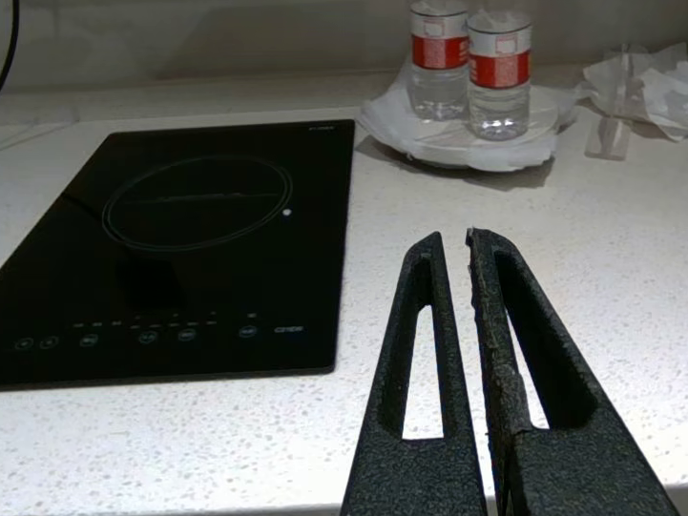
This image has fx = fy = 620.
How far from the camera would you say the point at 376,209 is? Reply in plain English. The depth at the point at 376,209 is 62.2 cm.
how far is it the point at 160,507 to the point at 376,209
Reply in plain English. The real-world distance between the point at 160,507 and the point at 376,209 is approximately 34.4 cm.
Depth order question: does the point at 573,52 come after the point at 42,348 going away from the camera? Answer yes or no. yes
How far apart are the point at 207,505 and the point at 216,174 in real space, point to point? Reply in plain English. The distance of the point at 207,505 from the point at 216,174 is about 41.3 cm.
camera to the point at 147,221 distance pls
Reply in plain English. The estimated depth of the point at 147,221 from the camera is 63.6 cm.
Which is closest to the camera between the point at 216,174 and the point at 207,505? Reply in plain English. Of the two, the point at 216,174 and the point at 207,505, the one nearest the camera is the point at 207,505.
